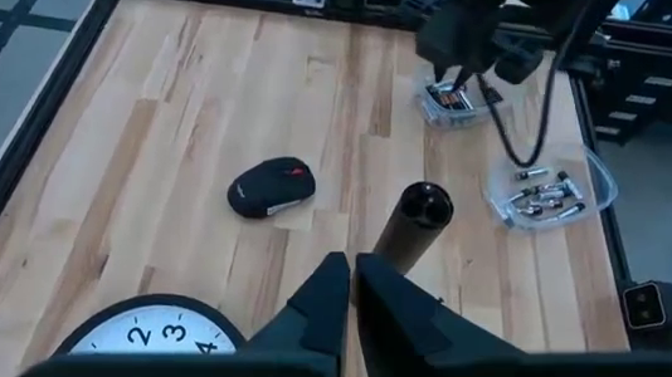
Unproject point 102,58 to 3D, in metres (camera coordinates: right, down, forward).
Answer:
(-0.357, -0.200, 0.611)

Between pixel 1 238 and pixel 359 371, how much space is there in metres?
0.43

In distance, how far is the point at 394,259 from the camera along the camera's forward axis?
1.081 ft

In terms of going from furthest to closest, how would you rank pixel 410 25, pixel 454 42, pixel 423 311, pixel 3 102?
pixel 3 102
pixel 410 25
pixel 454 42
pixel 423 311

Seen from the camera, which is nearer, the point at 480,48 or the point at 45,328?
the point at 45,328

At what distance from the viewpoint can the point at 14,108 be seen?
1.46 m

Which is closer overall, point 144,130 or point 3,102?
point 144,130

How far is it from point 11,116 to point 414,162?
157.2 centimetres

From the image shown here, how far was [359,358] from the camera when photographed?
427 millimetres

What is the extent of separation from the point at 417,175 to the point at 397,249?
26.1 centimetres

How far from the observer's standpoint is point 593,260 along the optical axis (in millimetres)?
522

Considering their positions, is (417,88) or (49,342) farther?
(417,88)

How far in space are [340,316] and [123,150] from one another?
54.5cm

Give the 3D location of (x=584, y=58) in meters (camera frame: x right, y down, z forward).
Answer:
(0.425, -0.223, 0.722)

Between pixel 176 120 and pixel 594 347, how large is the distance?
0.59m

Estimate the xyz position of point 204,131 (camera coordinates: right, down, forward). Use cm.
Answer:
(-18.2, -7.9, 56.0)

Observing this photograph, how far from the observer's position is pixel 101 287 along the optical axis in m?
0.43

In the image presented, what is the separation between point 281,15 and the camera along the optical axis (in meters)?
0.71

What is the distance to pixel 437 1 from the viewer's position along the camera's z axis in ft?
2.26

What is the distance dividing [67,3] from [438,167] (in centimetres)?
201.0

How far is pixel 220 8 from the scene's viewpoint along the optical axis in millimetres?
701

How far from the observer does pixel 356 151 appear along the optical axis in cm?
57.2

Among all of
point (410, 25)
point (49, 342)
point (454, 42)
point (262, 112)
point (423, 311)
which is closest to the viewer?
point (423, 311)
